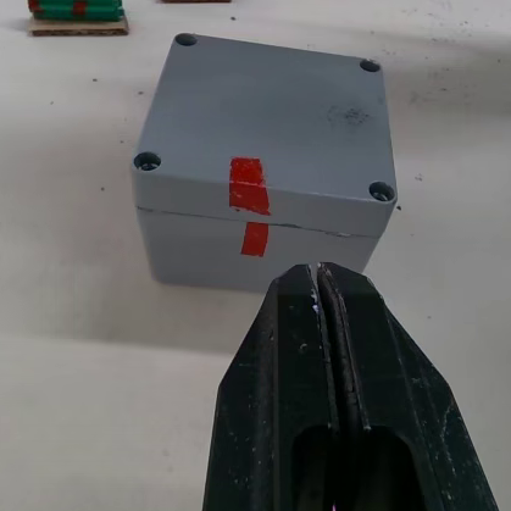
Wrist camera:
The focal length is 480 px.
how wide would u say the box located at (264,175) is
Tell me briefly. Approximately 75 millimeters.
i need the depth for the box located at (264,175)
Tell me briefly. 136 millimeters from the camera.
